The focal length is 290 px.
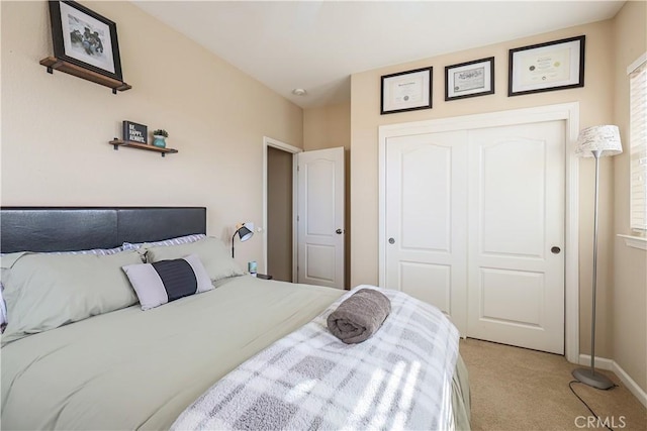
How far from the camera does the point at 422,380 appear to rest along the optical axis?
3.26ft

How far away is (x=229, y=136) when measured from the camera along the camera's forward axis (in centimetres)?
303

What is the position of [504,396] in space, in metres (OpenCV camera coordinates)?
(1.20, 1.19, 1.94)

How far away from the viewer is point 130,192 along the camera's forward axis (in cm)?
213

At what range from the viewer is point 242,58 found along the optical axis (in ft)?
9.51

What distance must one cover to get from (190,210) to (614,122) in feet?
11.3

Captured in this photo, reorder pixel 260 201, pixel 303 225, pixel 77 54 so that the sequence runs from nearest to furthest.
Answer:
pixel 77 54 → pixel 260 201 → pixel 303 225

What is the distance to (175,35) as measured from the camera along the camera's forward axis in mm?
2457

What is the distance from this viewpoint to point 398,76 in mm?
3006

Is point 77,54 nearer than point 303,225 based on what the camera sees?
Yes

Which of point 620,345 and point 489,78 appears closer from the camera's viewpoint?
point 620,345

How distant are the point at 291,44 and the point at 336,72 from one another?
67cm

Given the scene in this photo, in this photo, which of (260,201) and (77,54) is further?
(260,201)

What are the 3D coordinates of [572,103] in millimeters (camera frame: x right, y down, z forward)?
(2017, -908, 2375)

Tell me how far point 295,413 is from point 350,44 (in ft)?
9.28

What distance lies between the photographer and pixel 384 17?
2289 mm

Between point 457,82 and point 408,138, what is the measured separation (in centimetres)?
66

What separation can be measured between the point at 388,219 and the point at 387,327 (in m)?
1.89

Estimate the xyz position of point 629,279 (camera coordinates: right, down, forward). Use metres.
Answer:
(2.12, 0.44, 2.04)

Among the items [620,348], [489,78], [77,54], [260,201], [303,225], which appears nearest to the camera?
[77,54]

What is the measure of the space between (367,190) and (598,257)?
78.5 inches

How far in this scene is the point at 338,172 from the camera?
3756mm

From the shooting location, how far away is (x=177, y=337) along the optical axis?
1.22 m
